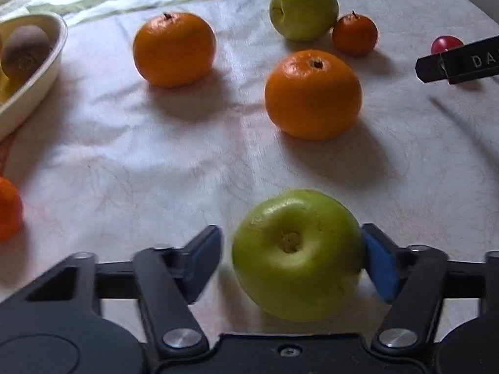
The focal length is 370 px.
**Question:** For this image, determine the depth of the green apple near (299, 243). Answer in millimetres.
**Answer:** Approximately 122mm

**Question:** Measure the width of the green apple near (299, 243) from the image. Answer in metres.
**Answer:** Approximately 0.046m

